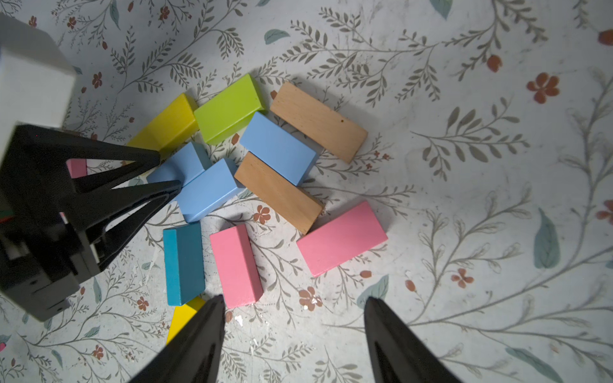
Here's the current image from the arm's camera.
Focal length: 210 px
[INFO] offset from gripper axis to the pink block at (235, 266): left by 0.053 m and down by 0.047 m
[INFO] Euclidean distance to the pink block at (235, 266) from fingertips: 0.100 m
